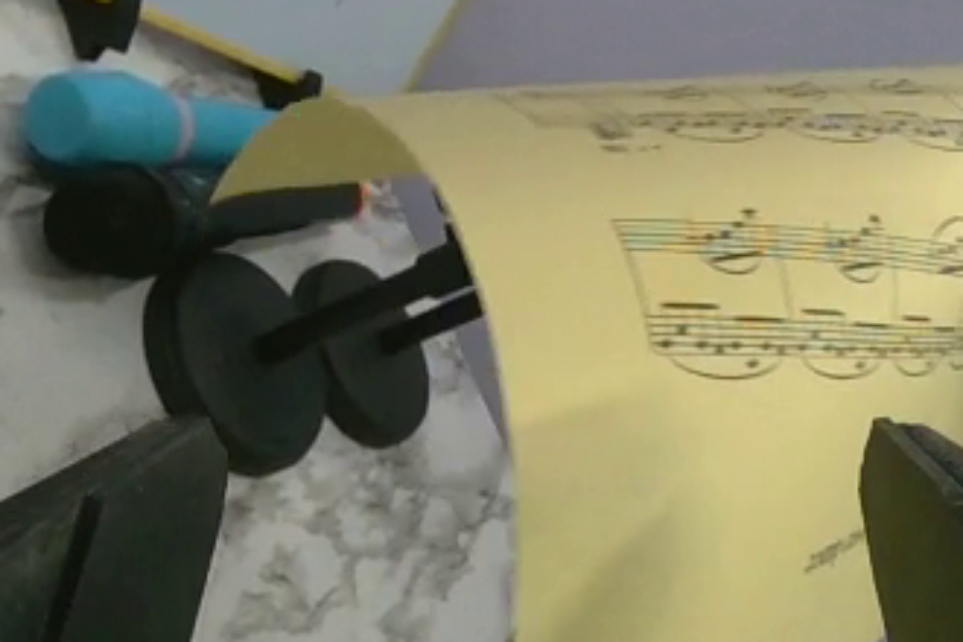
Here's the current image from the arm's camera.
Prompt: If the yellow sheet-music page at pixel (733,272) and the black mic at pixel (124,223) traded places, would the yellow sheet-music page at pixel (733,272) end up to the left or right of the black mic at pixel (124,223)? Answer in JSON.
Response: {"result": "left"}

Prompt: If you listed the objects in the order a Hebrew reader scans a line, which comes first, the yellow sheet-music page at pixel (733,272) or the black mic at pixel (124,223)? Answer in JSON.
Response: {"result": "the yellow sheet-music page"}

Prompt: Suppose someone insists the black mic at pixel (124,223) is not closer to the camera than the yellow sheet-music page at pixel (733,272). Are they wrong or right? Answer in JSON.
Response: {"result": "right"}

